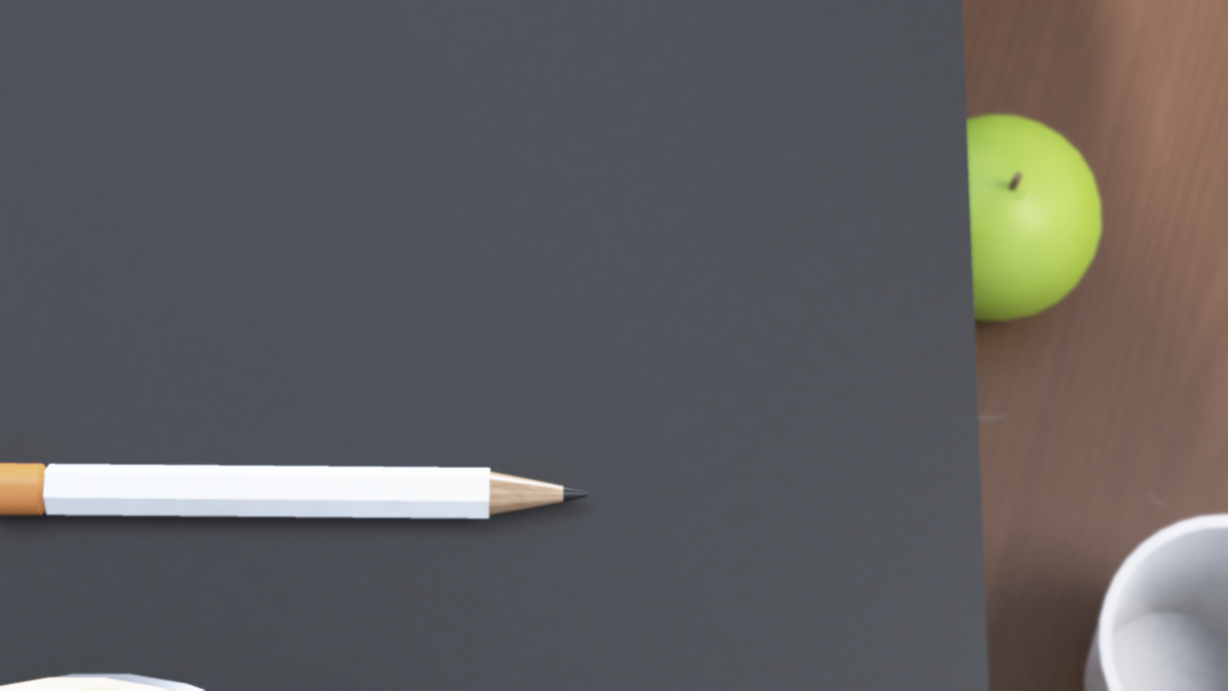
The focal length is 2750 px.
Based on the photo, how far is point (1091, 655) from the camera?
2.556 ft

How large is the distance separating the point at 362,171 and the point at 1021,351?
437 millimetres

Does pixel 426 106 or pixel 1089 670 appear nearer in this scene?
pixel 426 106

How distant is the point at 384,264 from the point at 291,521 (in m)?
0.04

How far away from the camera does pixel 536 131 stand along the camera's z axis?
0.44 m

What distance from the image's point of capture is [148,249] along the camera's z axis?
0.43 meters

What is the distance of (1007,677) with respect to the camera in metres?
0.81

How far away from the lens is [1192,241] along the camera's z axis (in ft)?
2.79

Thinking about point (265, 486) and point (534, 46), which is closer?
point (265, 486)

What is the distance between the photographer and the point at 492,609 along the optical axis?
41.6 cm

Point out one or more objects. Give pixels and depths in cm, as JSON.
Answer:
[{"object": "pencil", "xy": [270, 491], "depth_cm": 41.2}]

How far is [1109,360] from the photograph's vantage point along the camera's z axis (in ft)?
2.75

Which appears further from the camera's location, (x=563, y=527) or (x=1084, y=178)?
(x=1084, y=178)

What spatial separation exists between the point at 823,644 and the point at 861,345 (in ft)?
0.16

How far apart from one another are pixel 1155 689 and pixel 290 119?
448 mm

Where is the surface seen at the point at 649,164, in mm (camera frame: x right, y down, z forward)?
(6, -29, 436)

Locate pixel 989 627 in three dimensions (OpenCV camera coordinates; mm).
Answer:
(111, 83, 815)

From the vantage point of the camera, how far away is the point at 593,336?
0.43 meters
